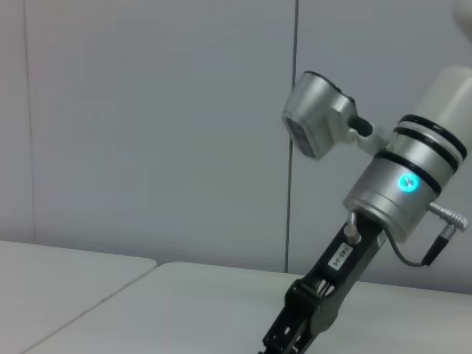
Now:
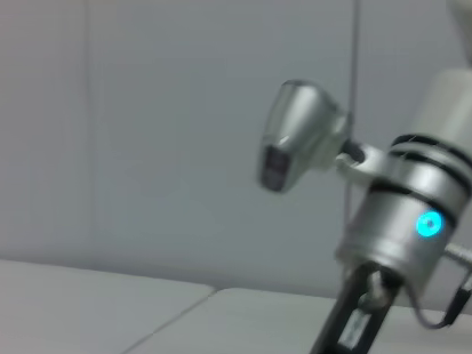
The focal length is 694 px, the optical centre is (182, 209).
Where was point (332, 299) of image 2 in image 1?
[280, 273]
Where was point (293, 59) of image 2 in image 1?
[239, 30]
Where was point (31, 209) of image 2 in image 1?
out of view
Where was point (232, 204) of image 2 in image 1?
[178, 177]
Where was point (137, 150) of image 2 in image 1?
[81, 120]
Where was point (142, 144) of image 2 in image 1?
[86, 114]
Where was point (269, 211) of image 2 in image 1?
[214, 184]
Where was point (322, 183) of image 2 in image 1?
[268, 156]
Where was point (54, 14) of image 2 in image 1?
out of view
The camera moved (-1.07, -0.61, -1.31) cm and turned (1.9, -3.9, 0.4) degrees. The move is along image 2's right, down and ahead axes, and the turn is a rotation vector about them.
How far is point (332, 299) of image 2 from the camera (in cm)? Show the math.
Match in image 1: (280, 273)
Lens distortion: small
Without the rotation = (280, 273) rotated by (-1.9, 3.9, -0.4) degrees = (330, 296)
Shift in y = 296 - 299 = -3 px, too small to triangulate
Depth by eye ≈ 89.3 cm
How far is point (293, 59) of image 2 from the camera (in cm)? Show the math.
Match in image 1: (239, 30)
Lens distortion: small
Without the rotation = (239, 30) rotated by (-1.9, 3.9, -0.4) degrees = (285, 52)
Shift in x = 285 - 293 = -8 px, too small to triangulate
Depth by eye ≈ 87.4 cm
